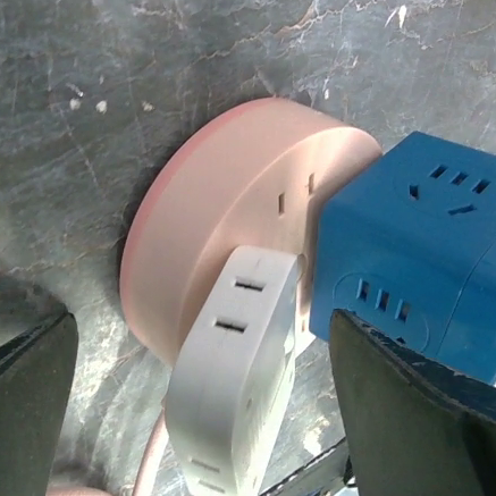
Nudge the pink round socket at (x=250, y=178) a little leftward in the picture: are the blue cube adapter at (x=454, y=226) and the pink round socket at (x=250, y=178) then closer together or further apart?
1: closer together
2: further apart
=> 2
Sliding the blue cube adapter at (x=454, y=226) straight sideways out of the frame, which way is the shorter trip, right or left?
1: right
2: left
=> 1
